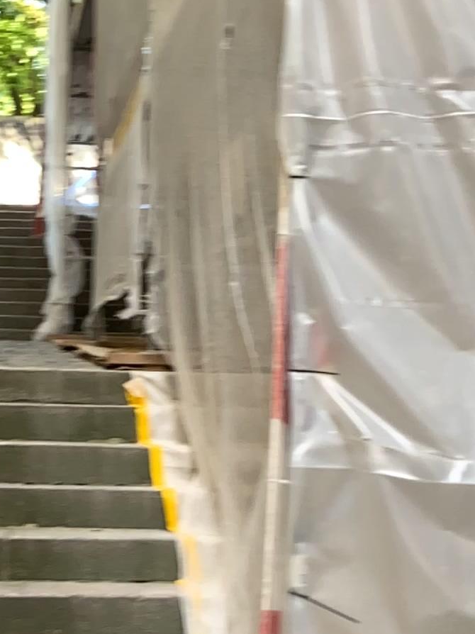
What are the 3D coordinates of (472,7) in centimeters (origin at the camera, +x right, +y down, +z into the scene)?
(63, -83, 319)

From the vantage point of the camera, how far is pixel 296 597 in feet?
9.90

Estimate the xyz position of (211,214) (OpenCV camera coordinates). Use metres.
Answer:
(-0.09, -0.36, 4.12)

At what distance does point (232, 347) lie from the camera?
150 inches

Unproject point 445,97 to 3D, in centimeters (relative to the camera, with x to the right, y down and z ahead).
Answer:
(56, -59, 317)

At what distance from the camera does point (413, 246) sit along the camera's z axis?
3123 mm

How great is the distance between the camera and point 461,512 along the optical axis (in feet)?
9.65

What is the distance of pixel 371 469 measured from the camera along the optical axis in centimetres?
299

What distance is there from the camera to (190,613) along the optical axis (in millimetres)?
3725

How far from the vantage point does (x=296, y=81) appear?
10.5ft

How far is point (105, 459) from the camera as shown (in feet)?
15.8

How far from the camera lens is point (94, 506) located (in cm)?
442
